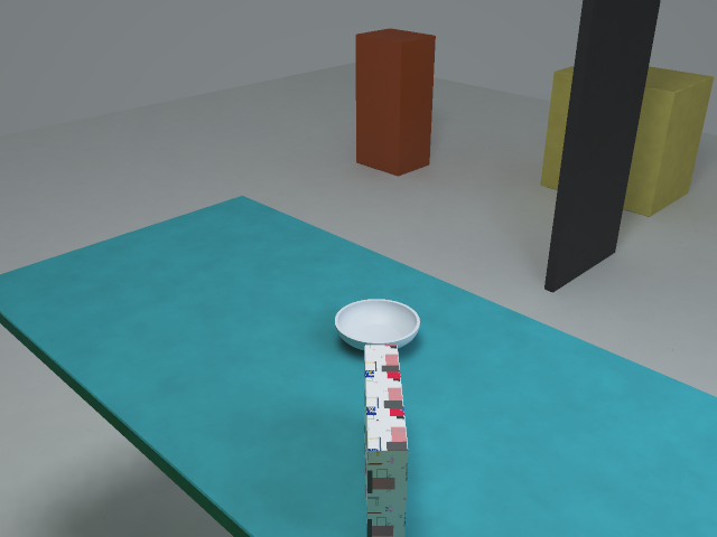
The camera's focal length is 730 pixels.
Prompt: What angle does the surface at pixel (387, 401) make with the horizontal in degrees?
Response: 0

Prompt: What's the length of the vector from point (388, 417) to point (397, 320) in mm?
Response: 400

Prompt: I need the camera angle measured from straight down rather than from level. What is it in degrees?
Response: 63

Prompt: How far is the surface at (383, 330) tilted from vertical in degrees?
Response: 89

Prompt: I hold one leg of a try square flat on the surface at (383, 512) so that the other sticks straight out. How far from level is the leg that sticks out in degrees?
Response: 0

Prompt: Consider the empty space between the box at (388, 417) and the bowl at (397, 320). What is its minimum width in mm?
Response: 137

